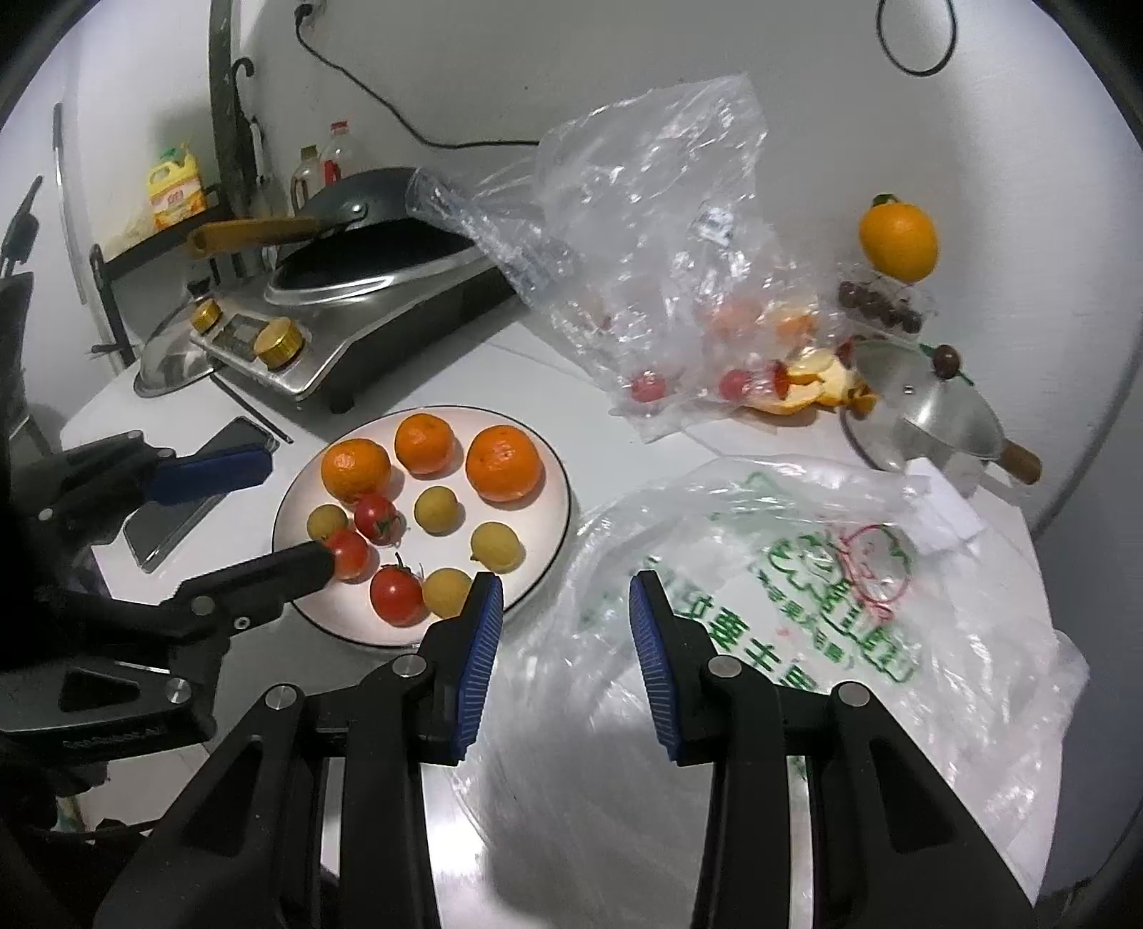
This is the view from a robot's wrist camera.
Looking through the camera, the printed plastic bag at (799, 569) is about 9.2 inches away.
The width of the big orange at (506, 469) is 1.6 inches.
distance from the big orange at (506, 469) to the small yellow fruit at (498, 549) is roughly 1.8 inches
